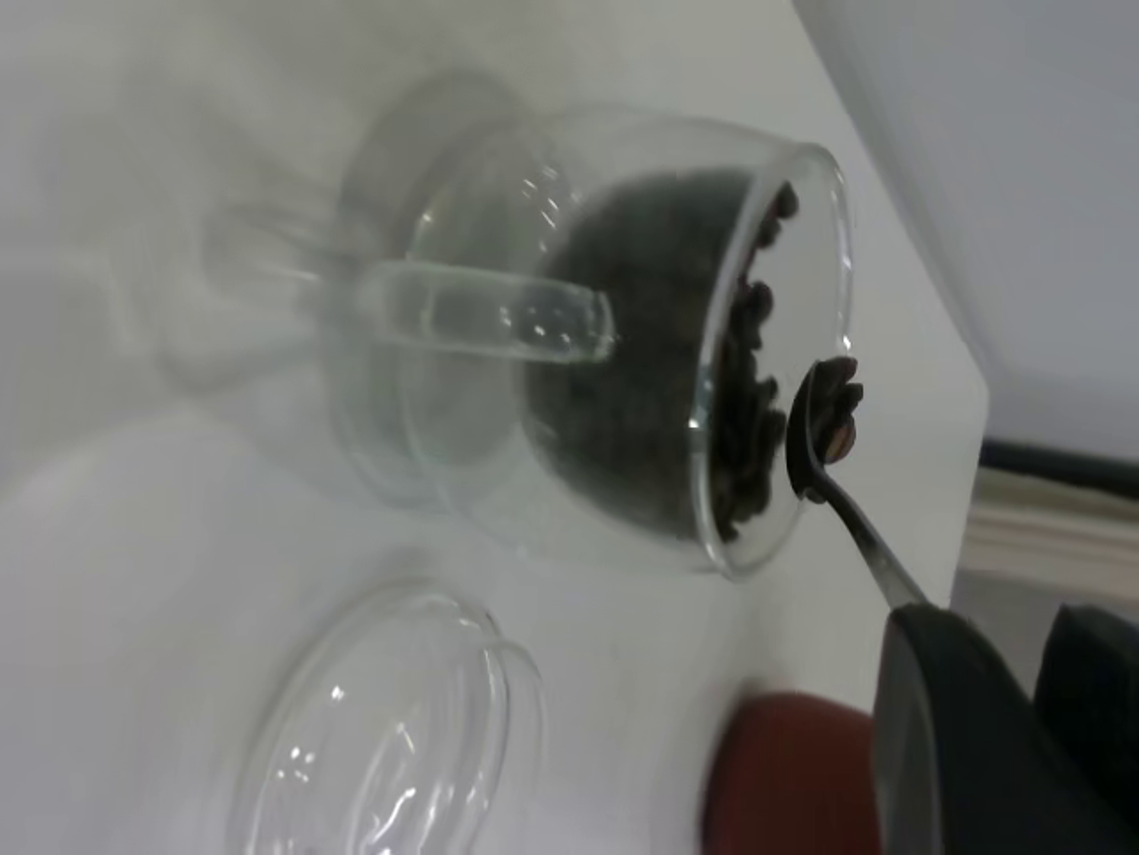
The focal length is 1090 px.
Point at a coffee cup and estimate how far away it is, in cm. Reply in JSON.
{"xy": [607, 341], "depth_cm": 19.5}
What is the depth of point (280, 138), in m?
0.199
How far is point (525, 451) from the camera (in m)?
0.290
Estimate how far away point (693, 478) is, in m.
0.191
